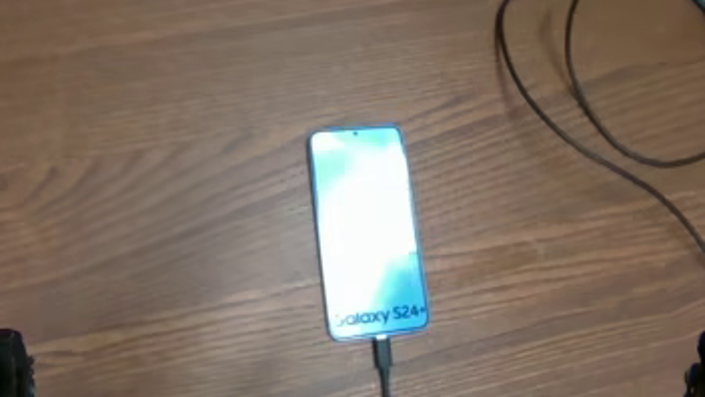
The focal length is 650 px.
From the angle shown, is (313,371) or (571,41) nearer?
(313,371)

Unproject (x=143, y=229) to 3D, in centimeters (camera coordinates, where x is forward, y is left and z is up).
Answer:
(47.7, 15.2, -2.2)

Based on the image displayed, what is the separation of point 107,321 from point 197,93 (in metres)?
0.180

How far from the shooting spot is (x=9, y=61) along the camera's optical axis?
483mm

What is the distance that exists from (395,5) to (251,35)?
0.421ft

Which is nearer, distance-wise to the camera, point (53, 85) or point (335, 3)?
point (53, 85)

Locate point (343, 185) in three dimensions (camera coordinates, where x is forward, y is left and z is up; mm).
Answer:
(503, 7, 11)

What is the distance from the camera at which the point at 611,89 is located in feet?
1.880

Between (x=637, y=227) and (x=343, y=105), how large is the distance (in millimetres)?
267

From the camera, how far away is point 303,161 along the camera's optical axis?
0.509m

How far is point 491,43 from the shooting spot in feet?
1.842

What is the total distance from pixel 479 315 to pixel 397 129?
0.157 meters

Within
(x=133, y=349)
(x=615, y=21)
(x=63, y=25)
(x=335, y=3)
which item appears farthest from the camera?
(x=615, y=21)

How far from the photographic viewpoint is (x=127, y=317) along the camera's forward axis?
46.3 cm

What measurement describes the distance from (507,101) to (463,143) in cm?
5.7

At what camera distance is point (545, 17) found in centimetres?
57.7

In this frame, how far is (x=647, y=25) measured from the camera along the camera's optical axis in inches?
23.40

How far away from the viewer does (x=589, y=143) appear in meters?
0.558

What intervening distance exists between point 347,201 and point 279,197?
0.052 m

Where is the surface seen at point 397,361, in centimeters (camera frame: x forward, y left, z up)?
(49.2, -3.3, -11.9)

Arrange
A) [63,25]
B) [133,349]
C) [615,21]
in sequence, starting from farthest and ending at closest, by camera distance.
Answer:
[615,21], [63,25], [133,349]

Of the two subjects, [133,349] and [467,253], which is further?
[467,253]

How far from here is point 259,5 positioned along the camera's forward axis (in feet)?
1.739
